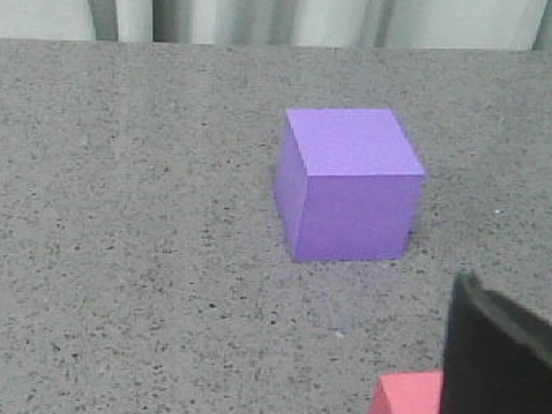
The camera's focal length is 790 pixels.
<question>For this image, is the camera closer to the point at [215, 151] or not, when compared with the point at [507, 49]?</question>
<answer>Yes.</answer>
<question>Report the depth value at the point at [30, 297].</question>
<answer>Estimated at 39.3 cm.</answer>
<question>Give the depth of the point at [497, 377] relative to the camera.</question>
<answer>The point at [497, 377] sits about 10.0 cm away.</answer>
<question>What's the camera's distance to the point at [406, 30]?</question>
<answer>That's 66.5 cm.</answer>
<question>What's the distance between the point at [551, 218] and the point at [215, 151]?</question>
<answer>Estimated: 20.5 cm.</answer>
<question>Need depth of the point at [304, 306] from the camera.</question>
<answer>It's 41.1 cm away.</answer>
